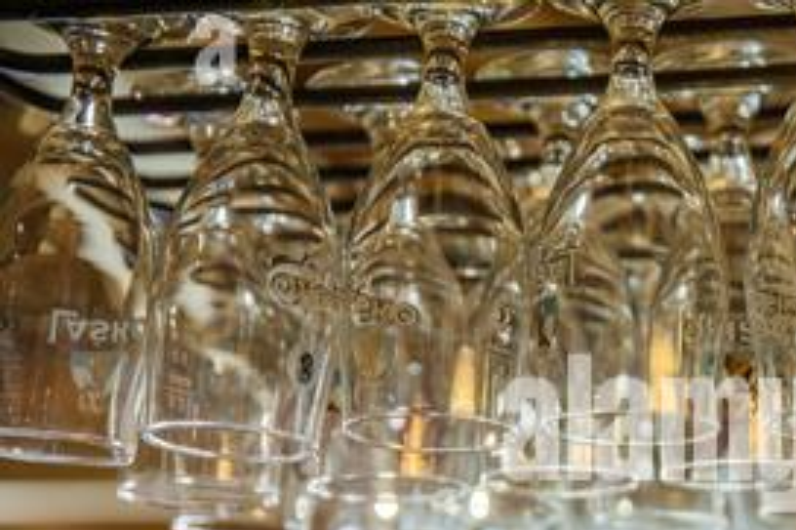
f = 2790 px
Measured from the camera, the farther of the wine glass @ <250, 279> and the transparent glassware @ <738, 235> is the transparent glassware.
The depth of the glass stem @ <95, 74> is 108.5 centimetres.
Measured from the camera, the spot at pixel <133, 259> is 106.4 centimetres away.
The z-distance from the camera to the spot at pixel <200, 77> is 112.5 centimetres.
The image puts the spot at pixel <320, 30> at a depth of 109.1 centimetres.
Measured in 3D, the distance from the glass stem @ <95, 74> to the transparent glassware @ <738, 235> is 29.5 centimetres.
